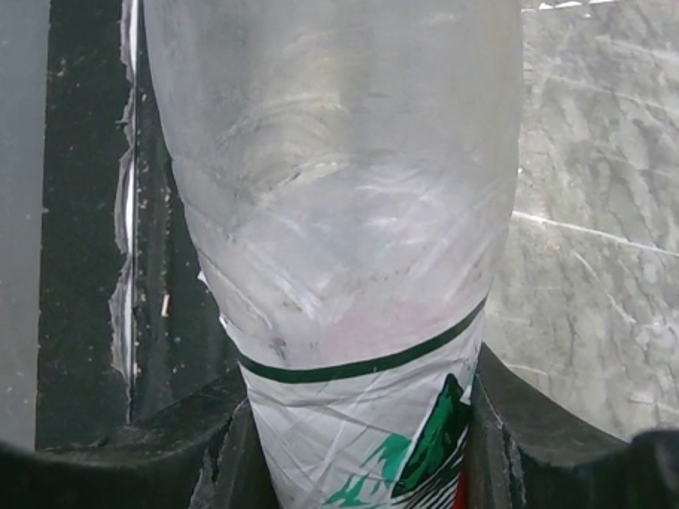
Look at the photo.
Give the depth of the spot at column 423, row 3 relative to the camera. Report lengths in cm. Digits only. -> 7
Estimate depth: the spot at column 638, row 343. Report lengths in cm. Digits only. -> 27
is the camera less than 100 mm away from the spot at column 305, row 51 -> Yes.
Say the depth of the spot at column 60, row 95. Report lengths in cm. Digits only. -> 36
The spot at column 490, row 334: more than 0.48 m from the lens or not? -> No.
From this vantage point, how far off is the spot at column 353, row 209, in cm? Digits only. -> 7
